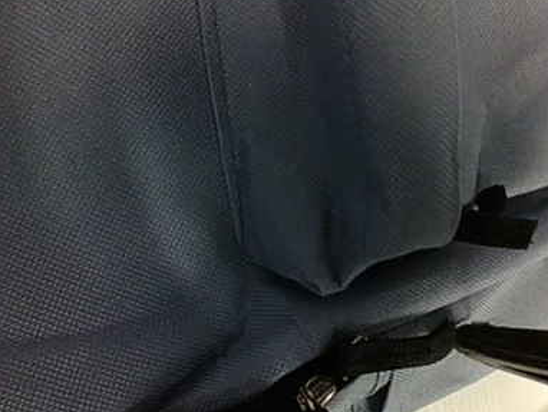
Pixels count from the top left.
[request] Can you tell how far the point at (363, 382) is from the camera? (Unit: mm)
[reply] Measured from the camera, the point at (363, 382) is 128 mm away.
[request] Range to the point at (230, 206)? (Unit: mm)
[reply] The distance between the lens and the point at (230, 206) is 121 mm.
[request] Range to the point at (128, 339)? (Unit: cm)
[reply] From the viewpoint of this photo, the point at (128, 339) is 10.8 cm away.
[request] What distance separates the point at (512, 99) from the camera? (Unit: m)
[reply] From the lens, the point at (512, 99) is about 0.130 m away.
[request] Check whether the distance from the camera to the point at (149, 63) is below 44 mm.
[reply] No
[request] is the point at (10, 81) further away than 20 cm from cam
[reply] No
